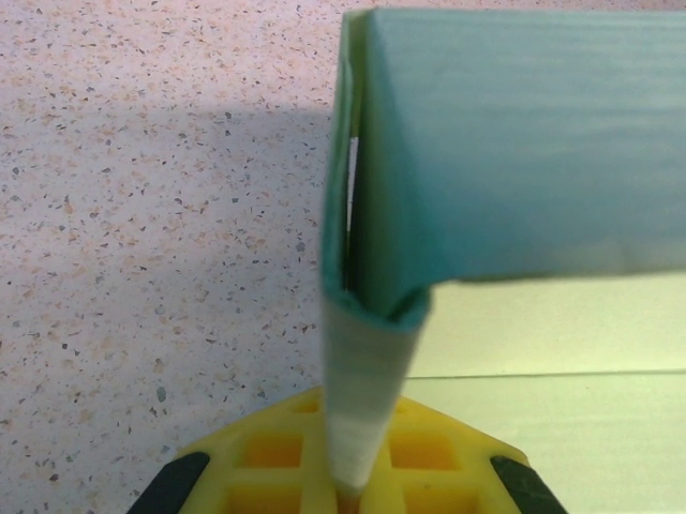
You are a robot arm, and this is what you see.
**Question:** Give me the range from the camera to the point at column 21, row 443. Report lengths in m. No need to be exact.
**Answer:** 0.14

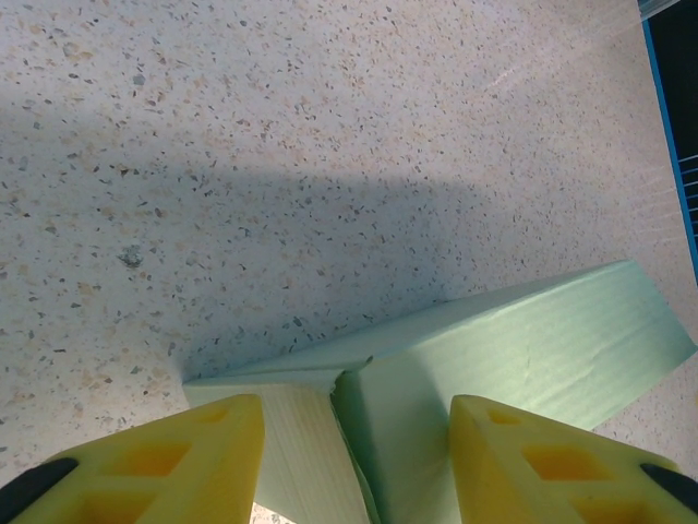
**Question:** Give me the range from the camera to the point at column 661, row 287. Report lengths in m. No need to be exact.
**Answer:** 0.46

